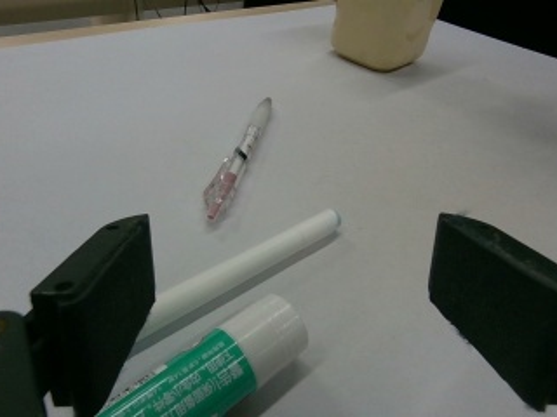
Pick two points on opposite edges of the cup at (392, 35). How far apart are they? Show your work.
True size ≈ 9.7 cm
Opposite edges: (333, 35), (429, 35)
Size in the image = 429 - 333 = 96 px
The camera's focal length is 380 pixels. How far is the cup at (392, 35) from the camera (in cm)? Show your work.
Distance from the camera = focal length · true size / size in the image = 380 · 9.7 / 96 = 38.4 cm
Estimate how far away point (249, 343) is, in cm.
12.8
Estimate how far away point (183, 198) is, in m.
0.216
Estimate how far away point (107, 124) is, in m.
0.268
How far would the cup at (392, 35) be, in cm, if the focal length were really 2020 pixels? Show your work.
Distance from the camera = focal length · true size / size in the image = 2020 · 9.7 / 96 = 204.1 cm
